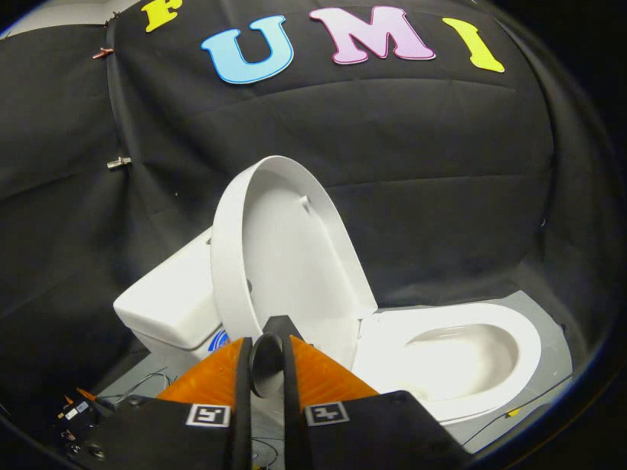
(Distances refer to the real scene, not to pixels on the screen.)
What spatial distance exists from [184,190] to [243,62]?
654mm

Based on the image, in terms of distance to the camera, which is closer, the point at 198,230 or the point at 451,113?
the point at 451,113

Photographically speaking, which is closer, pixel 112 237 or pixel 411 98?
pixel 411 98

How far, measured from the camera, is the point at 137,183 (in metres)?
0.929

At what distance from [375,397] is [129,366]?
4.296ft

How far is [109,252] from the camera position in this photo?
815mm

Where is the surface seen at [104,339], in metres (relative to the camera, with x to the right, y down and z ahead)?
(-0.900, 0.548, 0.731)

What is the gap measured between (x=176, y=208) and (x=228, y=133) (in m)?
0.485

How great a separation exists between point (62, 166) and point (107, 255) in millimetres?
492

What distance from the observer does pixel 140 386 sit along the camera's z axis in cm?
62.9

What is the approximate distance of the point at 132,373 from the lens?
2.260 feet

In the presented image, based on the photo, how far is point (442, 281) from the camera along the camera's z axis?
3.174 feet

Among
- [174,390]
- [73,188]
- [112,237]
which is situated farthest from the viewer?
[112,237]

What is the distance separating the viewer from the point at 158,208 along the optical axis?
1.010 metres

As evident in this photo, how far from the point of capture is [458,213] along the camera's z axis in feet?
2.678

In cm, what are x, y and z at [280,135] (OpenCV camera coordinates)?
(-9.9, -38.6, 78.0)

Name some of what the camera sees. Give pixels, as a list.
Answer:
- pale grey floor [538, 311]
- black cloth booth wall [24, 204]
- white box-shaped ceramic cistern [171, 300]

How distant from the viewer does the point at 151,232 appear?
40.10 inches
